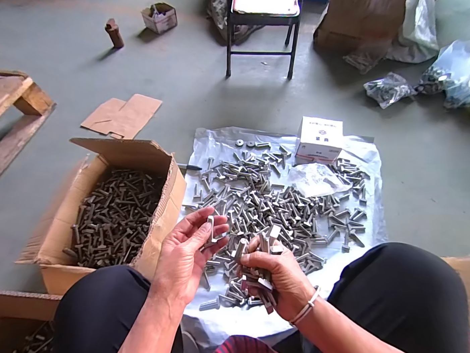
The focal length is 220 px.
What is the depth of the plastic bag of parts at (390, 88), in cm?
96.8
